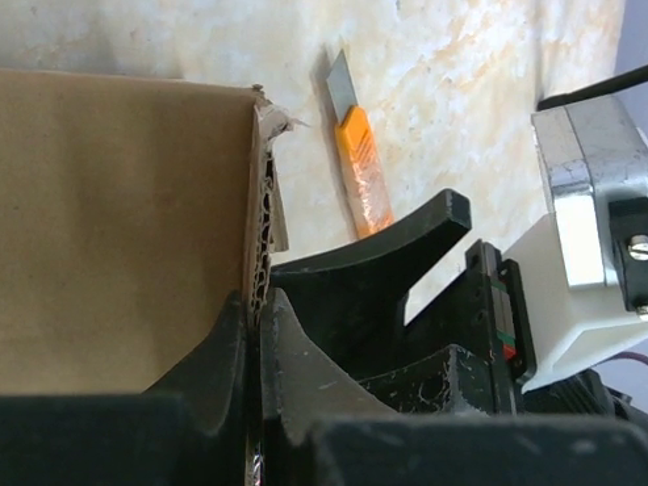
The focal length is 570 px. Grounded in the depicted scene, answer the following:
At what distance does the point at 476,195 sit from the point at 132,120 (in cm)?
38.8

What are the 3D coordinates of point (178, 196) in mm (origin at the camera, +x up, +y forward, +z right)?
(13, 150, -40)

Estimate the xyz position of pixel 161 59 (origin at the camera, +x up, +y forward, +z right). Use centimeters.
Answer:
(8.2, 24.5, -7.3)

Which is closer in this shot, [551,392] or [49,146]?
[49,146]

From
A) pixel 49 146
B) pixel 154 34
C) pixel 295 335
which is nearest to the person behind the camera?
pixel 295 335

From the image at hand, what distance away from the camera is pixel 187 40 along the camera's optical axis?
0.828ft

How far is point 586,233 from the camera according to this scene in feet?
0.495

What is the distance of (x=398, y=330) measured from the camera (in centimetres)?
22.9

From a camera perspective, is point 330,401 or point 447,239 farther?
point 447,239

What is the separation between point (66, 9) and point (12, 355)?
0.139 metres

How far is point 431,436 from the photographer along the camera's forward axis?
0.034 metres

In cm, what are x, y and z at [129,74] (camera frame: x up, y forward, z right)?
(7.4, 23.9, -8.5)

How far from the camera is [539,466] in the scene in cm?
3.3

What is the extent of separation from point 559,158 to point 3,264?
14.8cm

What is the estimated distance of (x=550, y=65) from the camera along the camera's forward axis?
1.718 ft

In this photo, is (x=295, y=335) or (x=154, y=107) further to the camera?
(x=154, y=107)

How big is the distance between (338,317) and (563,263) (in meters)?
0.093

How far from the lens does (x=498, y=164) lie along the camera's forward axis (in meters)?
0.503

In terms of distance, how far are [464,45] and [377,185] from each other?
0.449 feet

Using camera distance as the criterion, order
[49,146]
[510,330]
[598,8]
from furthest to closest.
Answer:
[598,8], [510,330], [49,146]

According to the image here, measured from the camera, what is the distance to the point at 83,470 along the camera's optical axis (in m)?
0.030

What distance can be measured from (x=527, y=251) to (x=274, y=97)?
0.161 m

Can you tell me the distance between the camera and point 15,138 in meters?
0.135
